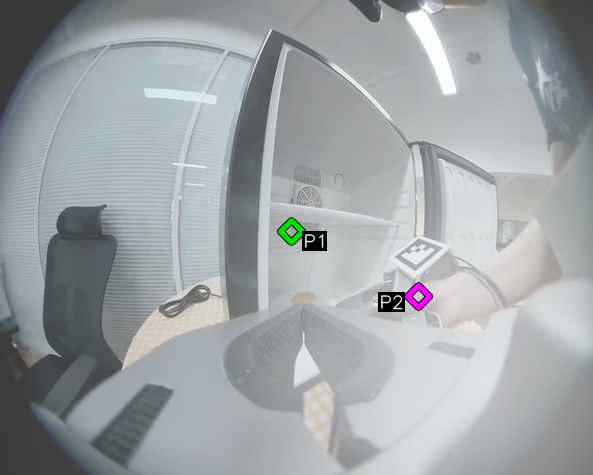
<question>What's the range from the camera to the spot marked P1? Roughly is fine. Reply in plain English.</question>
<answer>35 cm or so.</answer>
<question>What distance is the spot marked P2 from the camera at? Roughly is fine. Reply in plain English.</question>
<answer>Approximately 12 cm.</answer>
